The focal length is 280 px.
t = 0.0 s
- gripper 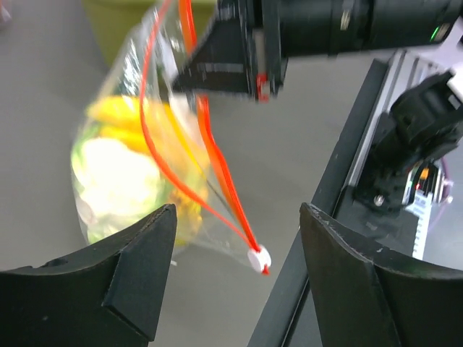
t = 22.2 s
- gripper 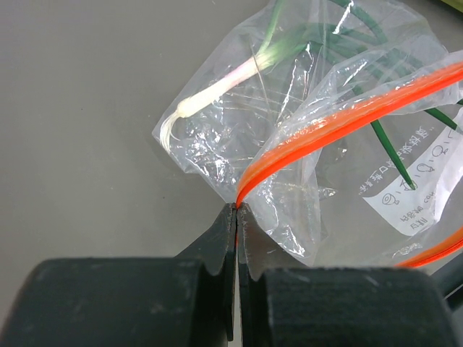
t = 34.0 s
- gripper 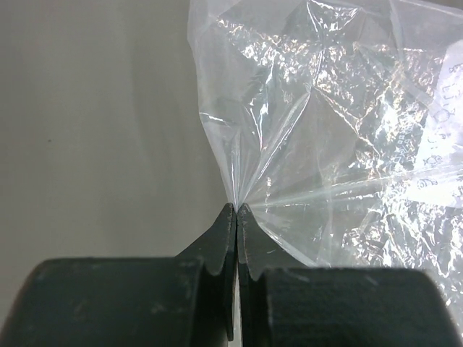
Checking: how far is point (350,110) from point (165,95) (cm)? 13.8cm
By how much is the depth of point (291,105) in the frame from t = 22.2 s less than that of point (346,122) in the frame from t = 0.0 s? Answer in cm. 23.1cm
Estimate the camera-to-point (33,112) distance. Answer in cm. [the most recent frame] 16.7cm
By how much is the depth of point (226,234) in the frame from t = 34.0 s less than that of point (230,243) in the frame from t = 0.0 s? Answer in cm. 25.8cm
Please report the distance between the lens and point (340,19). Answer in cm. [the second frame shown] 28.3cm
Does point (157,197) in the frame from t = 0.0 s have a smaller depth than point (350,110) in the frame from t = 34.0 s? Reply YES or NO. NO
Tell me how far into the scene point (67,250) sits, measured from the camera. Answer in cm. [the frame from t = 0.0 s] 32.5cm
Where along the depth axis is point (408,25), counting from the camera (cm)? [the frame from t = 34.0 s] 22.2cm
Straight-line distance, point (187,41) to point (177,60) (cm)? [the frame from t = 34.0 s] 1.5cm
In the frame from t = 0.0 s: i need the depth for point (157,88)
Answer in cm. 25.7cm
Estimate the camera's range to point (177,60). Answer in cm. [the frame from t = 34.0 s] 18.8cm
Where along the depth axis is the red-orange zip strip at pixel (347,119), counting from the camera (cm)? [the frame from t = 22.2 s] 12.2cm
